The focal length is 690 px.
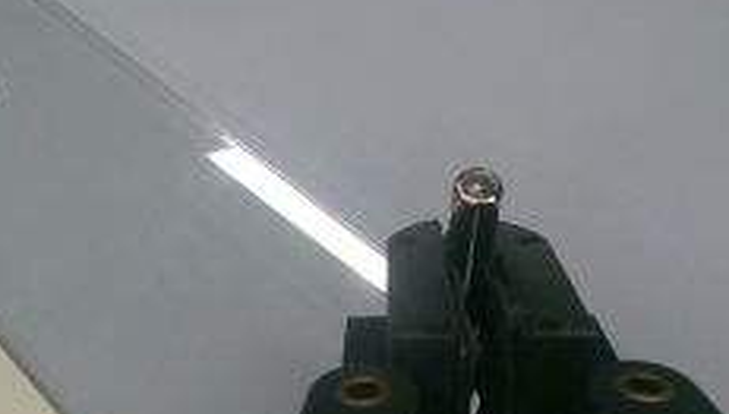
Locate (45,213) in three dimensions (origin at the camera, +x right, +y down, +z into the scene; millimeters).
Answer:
(-73, 2, 163)

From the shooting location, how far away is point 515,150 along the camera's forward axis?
0.561ft

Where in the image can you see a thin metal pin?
(471, 191)

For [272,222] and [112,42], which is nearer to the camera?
[272,222]

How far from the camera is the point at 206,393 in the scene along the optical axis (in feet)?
0.445

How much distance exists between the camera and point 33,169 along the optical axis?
0.560 ft

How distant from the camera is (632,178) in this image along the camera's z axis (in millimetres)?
165

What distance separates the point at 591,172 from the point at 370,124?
5.7 cm

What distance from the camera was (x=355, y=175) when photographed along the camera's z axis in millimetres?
168

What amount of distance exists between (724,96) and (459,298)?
135 mm

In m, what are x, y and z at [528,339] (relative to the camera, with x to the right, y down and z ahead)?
(0.018, 0.014, 0.074)

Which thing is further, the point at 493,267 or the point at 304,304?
the point at 304,304

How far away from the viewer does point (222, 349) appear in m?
0.141

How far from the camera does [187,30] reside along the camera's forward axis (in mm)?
199

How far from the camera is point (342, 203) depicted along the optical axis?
0.163 m

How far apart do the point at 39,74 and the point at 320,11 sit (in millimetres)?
78

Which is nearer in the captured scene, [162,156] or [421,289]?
[421,289]

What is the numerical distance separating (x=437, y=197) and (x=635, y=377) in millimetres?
97
